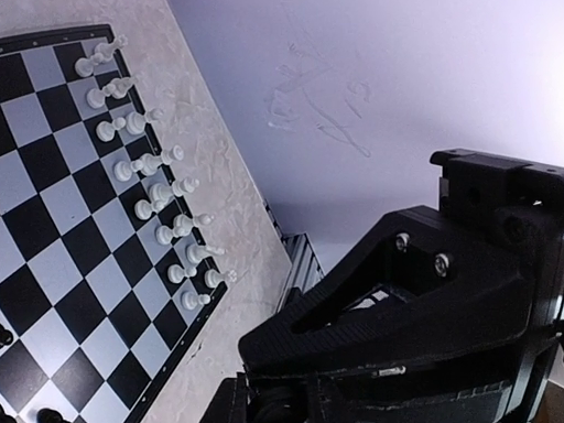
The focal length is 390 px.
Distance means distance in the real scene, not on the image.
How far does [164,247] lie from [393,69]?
14.58 inches

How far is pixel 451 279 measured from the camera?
0.105m

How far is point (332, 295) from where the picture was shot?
116 mm

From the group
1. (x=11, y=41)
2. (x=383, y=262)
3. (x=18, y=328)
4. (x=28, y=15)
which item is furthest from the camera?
(x=28, y=15)

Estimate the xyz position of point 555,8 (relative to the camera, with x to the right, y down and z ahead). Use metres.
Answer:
(0.361, -0.261, 0.371)

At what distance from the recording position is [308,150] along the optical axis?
578 mm

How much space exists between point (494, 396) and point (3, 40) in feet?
1.036

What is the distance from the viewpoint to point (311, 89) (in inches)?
20.71

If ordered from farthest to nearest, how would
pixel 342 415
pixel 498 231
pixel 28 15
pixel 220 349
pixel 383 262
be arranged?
pixel 220 349 → pixel 28 15 → pixel 383 262 → pixel 498 231 → pixel 342 415

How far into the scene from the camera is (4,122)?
7.63 inches

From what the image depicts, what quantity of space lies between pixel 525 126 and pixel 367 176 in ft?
0.834

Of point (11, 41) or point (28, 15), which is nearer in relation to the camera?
point (11, 41)

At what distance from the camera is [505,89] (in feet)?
1.494

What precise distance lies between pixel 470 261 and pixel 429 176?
491mm

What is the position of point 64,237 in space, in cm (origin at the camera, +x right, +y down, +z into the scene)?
(-14.0, 1.8, 22.4)

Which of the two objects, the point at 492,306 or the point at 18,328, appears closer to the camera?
the point at 492,306

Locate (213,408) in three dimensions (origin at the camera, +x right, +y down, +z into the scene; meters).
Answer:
(-0.015, 0.043, 0.077)

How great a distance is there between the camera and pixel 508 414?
11.5 centimetres

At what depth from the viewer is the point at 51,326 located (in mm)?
199

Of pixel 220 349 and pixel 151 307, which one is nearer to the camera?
pixel 151 307

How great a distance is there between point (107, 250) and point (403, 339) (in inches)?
8.92

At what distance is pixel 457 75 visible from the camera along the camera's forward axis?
1.521ft
